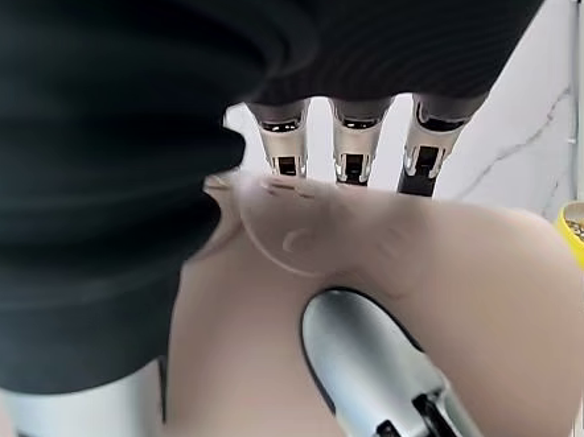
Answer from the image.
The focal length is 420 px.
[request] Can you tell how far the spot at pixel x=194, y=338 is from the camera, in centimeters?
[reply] 8.7
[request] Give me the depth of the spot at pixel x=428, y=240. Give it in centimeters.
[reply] 9.2
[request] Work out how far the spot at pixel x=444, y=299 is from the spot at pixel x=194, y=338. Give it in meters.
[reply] 0.054
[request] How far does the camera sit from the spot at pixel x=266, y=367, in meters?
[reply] 0.085
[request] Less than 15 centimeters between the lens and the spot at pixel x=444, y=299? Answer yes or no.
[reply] yes
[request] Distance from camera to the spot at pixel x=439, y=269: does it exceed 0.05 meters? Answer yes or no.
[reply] yes
